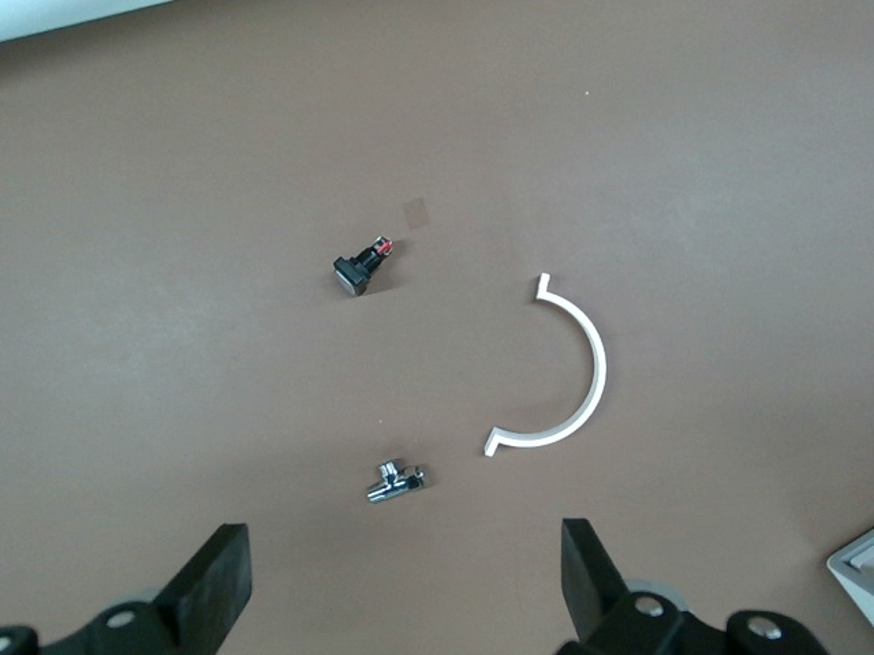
Along the gripper's pointing direction, the white curved strip located at (501,437) lies ahead of the fingertips by 37.0 cm.
Aligning the TCP with the white curved strip located at (501,437) requires a shift to the right.
